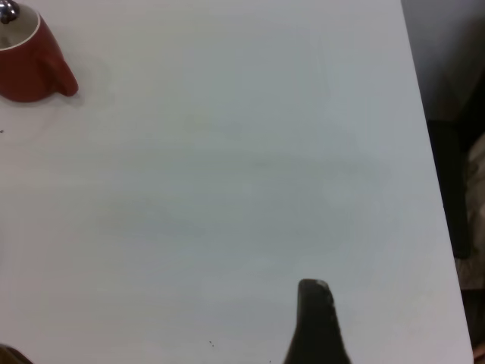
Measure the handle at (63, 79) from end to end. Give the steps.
True span ≈ 5.6 cm
Edge pixels: (48, 54), (72, 95)
Span in the image = √((72 - 48)² + (95 - 54)²) = 48 px
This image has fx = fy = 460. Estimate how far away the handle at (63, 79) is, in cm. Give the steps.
Depth = focal length · true span / span in the image = 460 · 5.6 / 48 = 53.7 cm
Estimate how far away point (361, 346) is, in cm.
44.6
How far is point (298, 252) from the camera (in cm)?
49.0
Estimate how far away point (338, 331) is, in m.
0.454
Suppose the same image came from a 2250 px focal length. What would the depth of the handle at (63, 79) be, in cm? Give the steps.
Depth = focal length · true span / span in the image = 2250 · 5.6 / 48 = 262.5 cm
